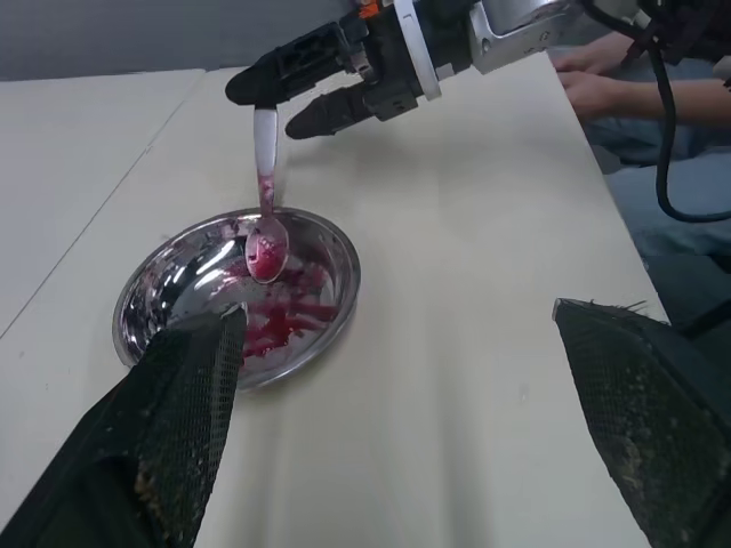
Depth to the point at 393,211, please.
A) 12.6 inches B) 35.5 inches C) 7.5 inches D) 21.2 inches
A
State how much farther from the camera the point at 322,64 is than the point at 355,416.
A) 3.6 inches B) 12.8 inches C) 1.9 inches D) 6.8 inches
C
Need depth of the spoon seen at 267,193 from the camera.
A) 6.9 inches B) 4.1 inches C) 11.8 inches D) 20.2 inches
C
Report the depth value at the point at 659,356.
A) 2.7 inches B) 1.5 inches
A
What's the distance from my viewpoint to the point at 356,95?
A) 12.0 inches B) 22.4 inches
A
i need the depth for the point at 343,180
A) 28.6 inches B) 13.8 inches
B
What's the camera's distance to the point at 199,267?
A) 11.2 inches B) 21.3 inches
A
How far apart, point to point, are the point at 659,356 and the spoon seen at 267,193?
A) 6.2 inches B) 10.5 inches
B
